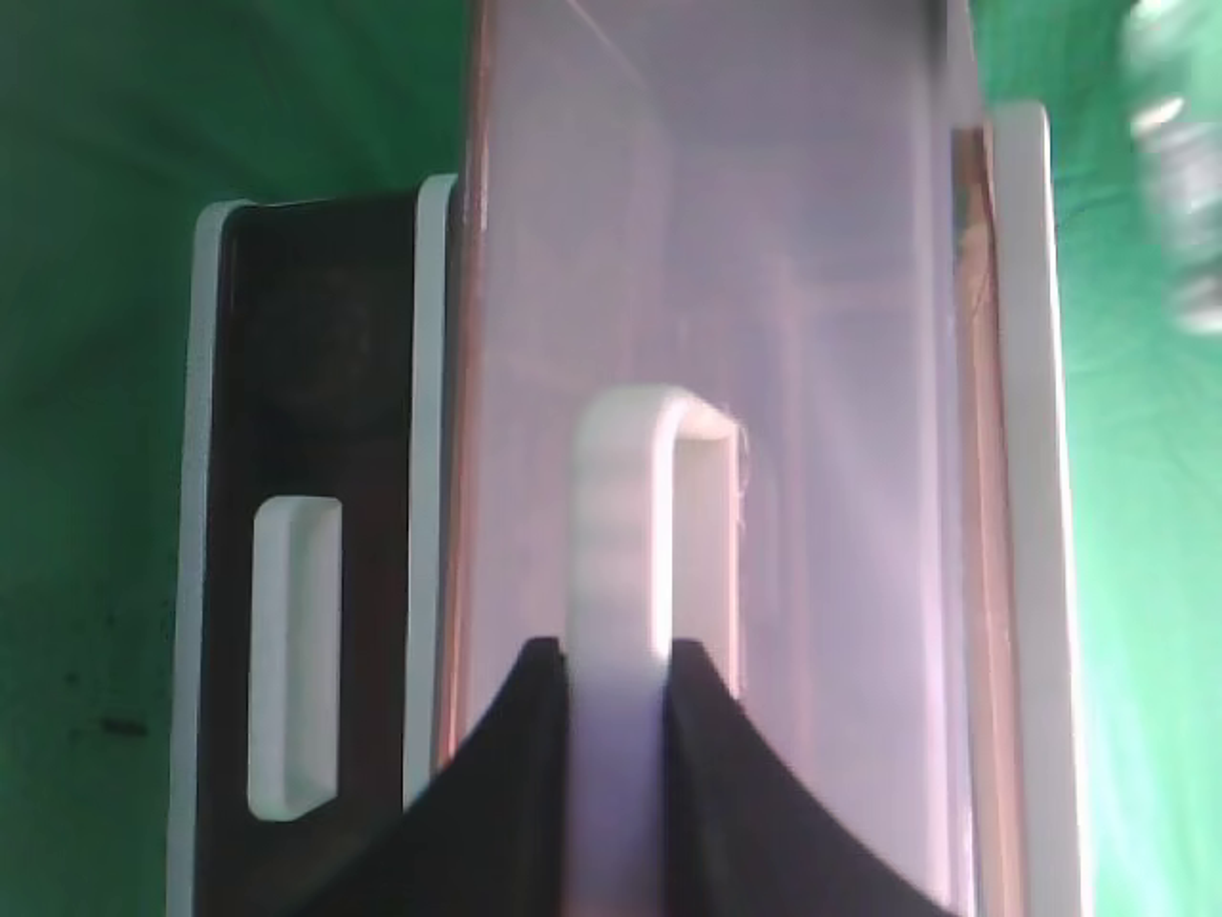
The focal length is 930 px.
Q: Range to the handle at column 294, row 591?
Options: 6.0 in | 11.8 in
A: 11.8 in
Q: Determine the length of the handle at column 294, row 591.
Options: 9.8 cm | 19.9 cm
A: 9.8 cm
